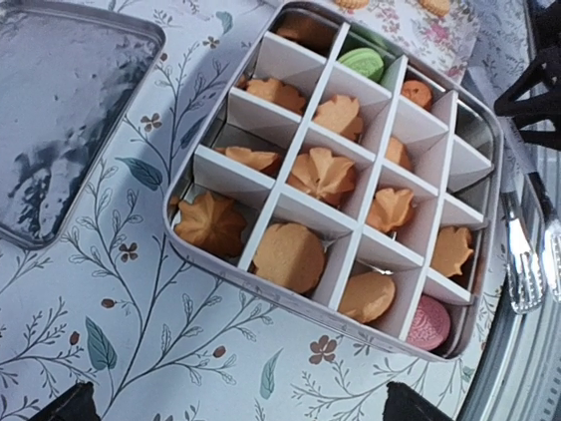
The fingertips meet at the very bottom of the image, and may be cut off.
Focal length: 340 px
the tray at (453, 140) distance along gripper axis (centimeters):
13.3
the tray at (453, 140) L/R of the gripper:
right
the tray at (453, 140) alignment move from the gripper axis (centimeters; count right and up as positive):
13.9, 6.3
